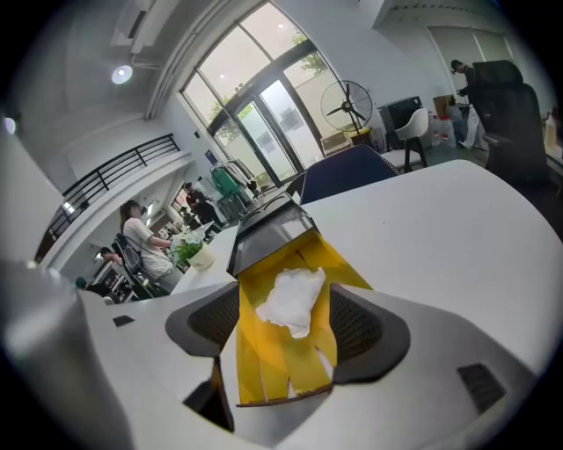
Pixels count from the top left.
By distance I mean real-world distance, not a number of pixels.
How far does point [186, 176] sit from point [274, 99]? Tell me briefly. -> The distance separating point [274, 99] and point [186, 176] is roughly 4.12 m.
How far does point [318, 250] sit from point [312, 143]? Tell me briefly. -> The distance separating point [312, 143] and point [318, 250] is roughly 3.27 m.
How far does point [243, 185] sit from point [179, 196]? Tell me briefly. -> The distance separating point [179, 196] and point [243, 185] is roughly 4.43 m.
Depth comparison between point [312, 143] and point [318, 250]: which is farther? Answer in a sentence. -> In this photo, of point [312, 143] and point [318, 250], the more distant one is point [312, 143].
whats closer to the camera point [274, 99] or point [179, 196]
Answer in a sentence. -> Looking at point [274, 99] and point [179, 196], what sits nearer the lens is point [274, 99].
